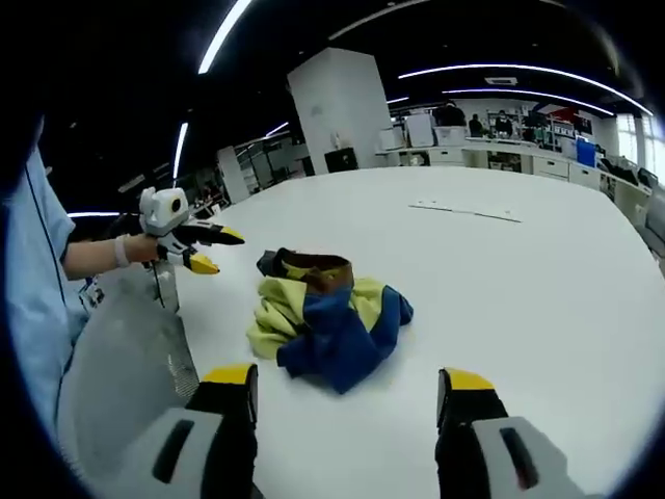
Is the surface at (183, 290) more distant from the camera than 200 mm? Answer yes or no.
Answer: Yes
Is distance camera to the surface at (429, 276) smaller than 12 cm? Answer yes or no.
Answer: No
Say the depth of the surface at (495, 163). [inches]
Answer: 127.0
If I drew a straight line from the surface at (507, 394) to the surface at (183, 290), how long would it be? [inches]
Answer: 25.4
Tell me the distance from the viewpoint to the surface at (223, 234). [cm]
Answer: 31.1
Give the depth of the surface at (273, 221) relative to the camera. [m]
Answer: 0.722
